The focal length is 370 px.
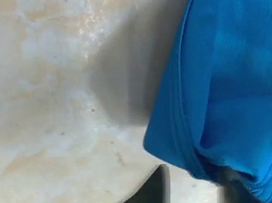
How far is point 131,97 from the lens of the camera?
0.637ft

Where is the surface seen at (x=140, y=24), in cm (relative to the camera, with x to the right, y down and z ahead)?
(0.3, -3.7, 18.3)

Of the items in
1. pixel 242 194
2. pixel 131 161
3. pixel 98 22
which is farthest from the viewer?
pixel 131 161

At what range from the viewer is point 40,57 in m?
0.167

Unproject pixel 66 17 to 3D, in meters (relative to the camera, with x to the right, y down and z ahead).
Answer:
(-0.028, -0.036, 0.166)

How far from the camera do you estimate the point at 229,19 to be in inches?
8.02

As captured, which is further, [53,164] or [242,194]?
[53,164]

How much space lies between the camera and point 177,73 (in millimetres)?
167

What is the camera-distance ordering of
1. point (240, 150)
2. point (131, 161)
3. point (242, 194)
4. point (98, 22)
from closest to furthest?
point (242, 194), point (240, 150), point (98, 22), point (131, 161)

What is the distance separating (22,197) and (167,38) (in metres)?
0.106

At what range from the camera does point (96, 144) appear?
7.63 inches

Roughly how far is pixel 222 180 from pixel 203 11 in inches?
3.68

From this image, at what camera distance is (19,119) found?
0.171 m

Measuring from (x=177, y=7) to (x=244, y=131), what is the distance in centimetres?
7.3

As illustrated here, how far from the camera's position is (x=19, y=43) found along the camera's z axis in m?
0.161

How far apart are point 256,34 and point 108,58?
0.093 m

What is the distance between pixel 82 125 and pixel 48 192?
1.51 inches

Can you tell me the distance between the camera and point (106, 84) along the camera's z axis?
18.5 cm

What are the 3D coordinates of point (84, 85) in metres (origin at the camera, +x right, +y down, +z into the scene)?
(-0.023, -0.007, 0.180)

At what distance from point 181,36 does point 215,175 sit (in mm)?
71

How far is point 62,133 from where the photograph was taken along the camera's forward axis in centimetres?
18.3

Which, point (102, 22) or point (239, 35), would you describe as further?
point (239, 35)

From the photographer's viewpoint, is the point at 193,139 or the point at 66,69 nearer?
the point at 193,139
